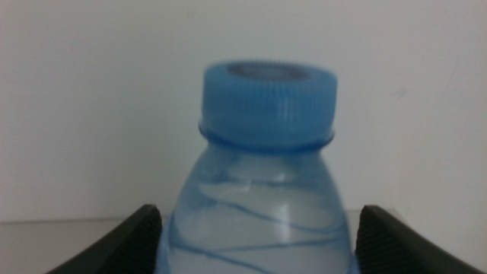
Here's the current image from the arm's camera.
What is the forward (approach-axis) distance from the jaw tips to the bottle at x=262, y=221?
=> about 13.3 centimeters
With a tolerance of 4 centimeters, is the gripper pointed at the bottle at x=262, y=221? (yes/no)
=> no
